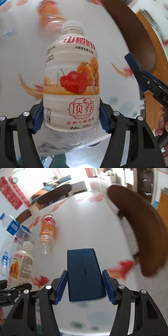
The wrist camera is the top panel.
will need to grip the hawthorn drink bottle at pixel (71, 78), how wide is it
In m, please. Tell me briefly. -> The hawthorn drink bottle at pixel (71, 78): about 0.058 m.
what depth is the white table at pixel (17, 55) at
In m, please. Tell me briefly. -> It's about 0.176 m away.
